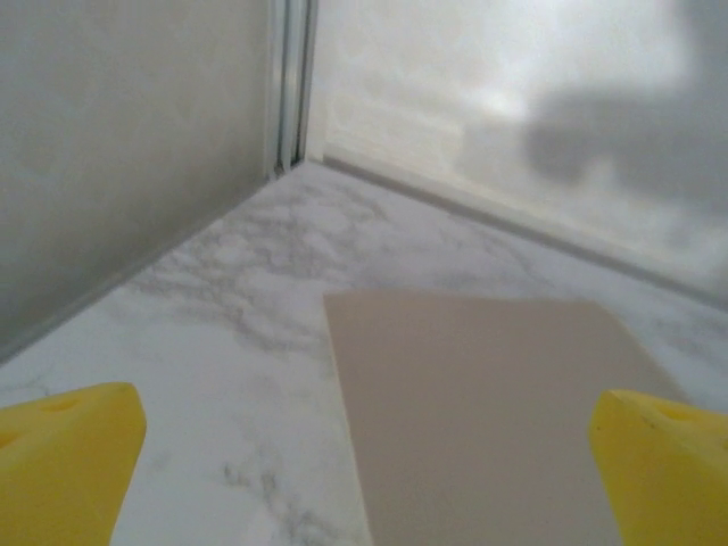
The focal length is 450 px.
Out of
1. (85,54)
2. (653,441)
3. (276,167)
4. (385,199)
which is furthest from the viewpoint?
(276,167)

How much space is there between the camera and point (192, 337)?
0.28 meters

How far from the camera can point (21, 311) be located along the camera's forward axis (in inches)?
11.42

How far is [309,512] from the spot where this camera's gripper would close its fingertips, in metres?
0.15

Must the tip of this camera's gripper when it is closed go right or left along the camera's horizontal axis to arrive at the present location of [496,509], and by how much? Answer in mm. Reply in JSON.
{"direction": "right", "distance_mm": 68}

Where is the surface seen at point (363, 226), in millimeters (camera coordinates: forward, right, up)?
(413, 1, 41)

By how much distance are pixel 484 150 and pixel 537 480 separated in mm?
314

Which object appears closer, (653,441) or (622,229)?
(653,441)

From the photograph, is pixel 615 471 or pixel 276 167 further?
pixel 276 167

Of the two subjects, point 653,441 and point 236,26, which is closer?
point 653,441

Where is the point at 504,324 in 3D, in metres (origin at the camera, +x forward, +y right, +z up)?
(0.339, 0.108, -0.041)

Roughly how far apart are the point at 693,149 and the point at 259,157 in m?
0.42

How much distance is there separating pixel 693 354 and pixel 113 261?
1.526 ft

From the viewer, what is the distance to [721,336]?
0.37 m

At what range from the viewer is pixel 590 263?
1.393 ft

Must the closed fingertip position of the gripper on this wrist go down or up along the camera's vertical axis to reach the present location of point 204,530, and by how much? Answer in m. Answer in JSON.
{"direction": "down", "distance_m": 0.088}

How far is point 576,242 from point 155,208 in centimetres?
40.3

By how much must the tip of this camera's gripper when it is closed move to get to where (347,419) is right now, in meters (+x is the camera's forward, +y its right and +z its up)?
(0.153, -0.009, -0.053)

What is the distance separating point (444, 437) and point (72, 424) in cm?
21.7

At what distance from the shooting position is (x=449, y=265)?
0.39 meters

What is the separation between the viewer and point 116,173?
1.088 feet

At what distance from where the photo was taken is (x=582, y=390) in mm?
299

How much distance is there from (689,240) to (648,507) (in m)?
0.42

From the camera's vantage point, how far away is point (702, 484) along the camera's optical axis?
2.53 inches

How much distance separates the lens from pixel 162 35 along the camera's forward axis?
0.32 meters

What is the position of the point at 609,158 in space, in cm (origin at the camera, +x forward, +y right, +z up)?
(40.2, 22.4, 10.2)

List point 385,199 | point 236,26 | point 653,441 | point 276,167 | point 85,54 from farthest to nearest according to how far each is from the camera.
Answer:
point 276,167, point 385,199, point 236,26, point 85,54, point 653,441
